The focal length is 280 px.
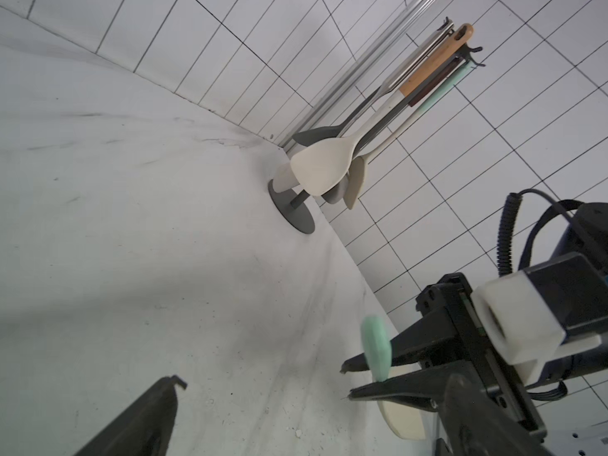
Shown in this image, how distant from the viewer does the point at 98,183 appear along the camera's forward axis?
26.3 centimetres

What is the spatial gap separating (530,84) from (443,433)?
68.9cm

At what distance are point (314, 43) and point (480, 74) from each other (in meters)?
0.39

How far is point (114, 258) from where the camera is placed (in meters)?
0.23

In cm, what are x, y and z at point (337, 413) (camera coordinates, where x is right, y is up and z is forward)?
(3.9, -20.8, 33.5)

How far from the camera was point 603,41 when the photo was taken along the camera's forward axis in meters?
0.56

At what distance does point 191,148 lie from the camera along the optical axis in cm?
43.1

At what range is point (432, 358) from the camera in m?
0.22

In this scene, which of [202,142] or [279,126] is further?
[279,126]

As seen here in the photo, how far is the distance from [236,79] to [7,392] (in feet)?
1.93

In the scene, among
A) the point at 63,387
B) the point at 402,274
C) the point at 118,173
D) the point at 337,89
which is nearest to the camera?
the point at 63,387

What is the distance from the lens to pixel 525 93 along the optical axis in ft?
2.02

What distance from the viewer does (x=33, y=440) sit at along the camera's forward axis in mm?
142

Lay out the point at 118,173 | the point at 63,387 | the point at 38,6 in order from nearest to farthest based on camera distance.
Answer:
the point at 63,387 → the point at 118,173 → the point at 38,6

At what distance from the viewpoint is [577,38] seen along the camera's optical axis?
0.58 m

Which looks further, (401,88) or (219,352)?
(401,88)

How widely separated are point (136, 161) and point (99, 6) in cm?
23.1

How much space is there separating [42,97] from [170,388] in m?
0.33

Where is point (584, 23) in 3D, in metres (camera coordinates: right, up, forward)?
(0.564, 0.386, 0.571)

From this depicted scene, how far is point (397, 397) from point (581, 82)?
0.73 m

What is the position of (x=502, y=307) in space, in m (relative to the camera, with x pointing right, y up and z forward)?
(0.095, -0.036, 0.136)

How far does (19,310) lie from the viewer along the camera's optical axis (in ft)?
0.55

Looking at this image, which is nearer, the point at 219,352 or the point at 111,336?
the point at 111,336
